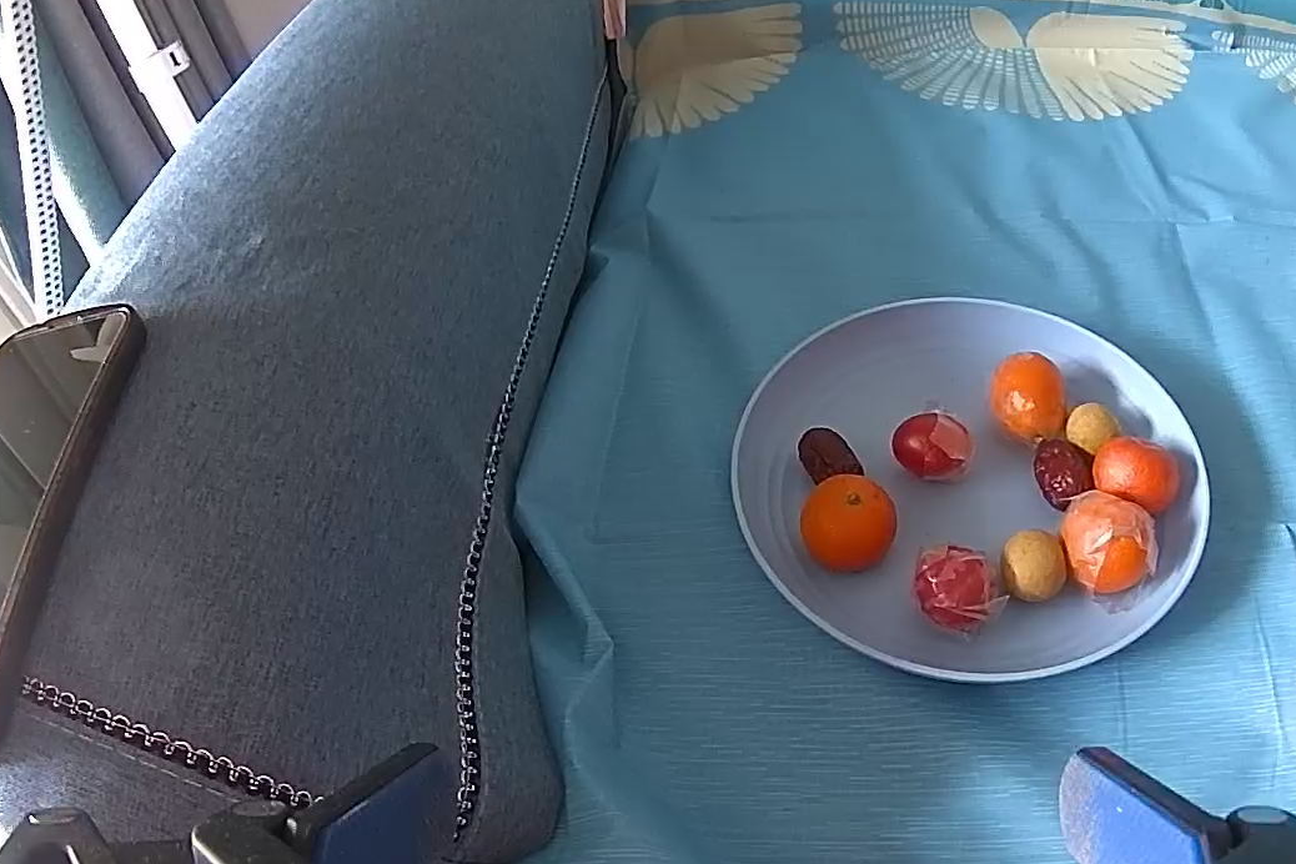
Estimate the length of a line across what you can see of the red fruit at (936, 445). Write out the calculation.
True span ≈ 3.4 cm
Edge pixels: (892, 445), (973, 445)
Span in the image = 973 - 892 = 81 px
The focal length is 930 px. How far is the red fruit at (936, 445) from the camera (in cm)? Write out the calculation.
Depth = focal length · true span / span in the image = 930 · 3.4 / 81 = 39.0 cm
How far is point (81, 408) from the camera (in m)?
0.232
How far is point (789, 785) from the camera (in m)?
0.324
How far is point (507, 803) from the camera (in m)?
0.282
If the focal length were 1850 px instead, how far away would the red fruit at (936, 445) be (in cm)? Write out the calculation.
Depth = focal length · true span / span in the image = 1850 · 3.4 / 81 = 77.7 cm
